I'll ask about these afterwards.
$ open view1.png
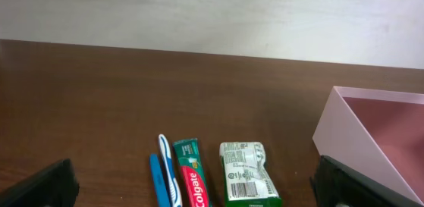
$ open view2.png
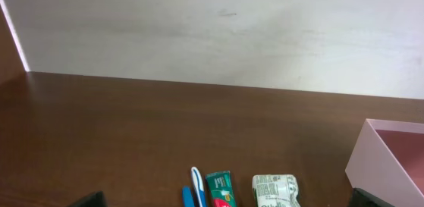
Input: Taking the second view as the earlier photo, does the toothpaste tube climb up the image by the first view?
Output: yes
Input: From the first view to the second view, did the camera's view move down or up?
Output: up
